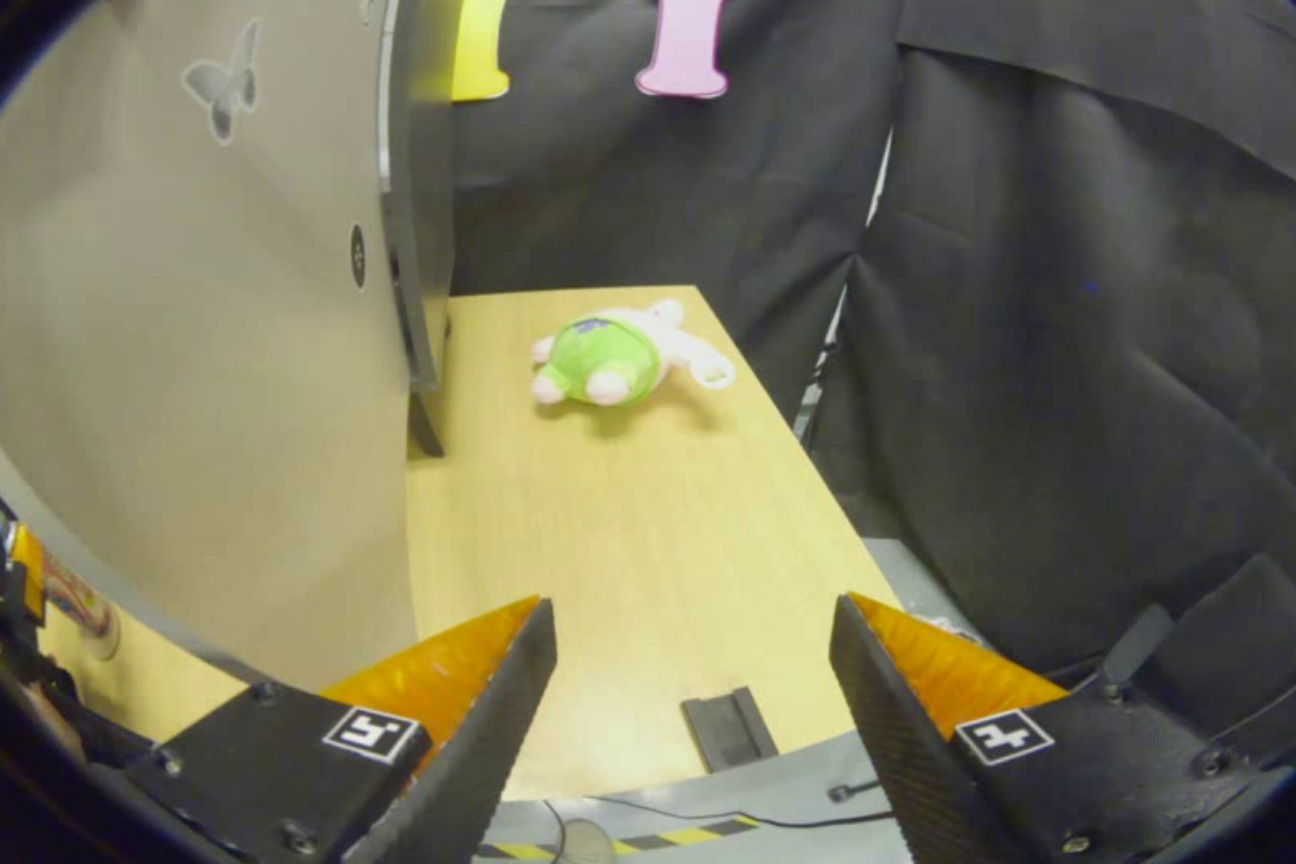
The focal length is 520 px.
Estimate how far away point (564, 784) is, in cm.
29.4
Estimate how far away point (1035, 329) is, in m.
0.687
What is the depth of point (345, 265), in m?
0.249
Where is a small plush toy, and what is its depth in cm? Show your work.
Pixel: (610, 356)
Edges: (539, 369), (704, 342)
Apparent span = √((704 - 539)² + (369 - 342)²) = 167 px
Actual span ≈ 19.2 cm
Distance = focal length × actual span / apparent span = 520 × 19.2 / 167 = 59.8 cm
